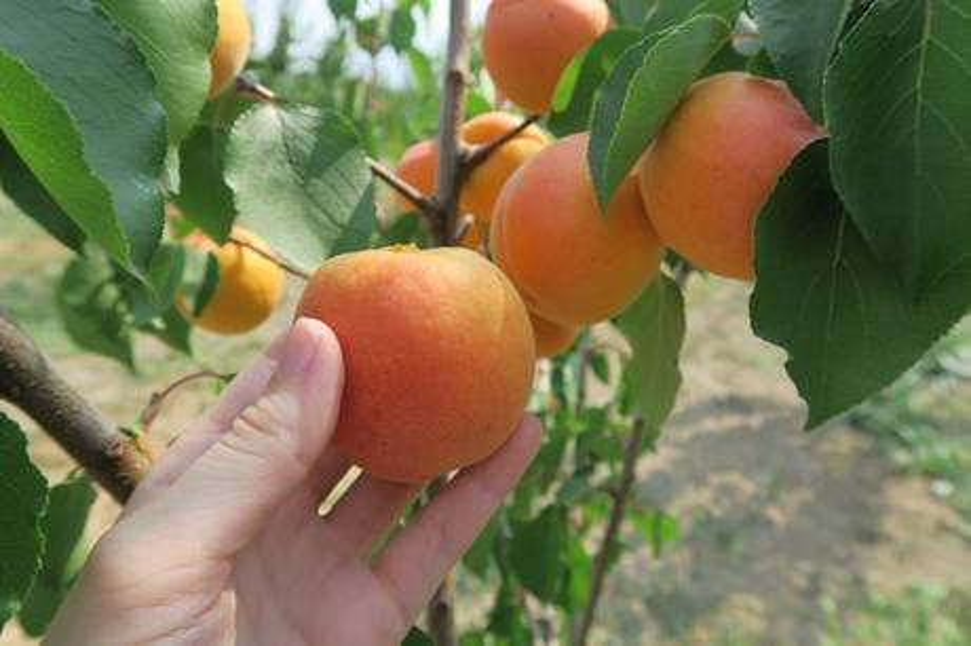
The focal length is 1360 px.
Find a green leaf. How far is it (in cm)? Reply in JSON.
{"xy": [646, 96], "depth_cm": 33.0}
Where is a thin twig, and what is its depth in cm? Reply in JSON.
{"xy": [169, 391], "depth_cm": 46.6}
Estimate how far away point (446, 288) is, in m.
0.352
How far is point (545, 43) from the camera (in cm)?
45.4
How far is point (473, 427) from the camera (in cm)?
35.5
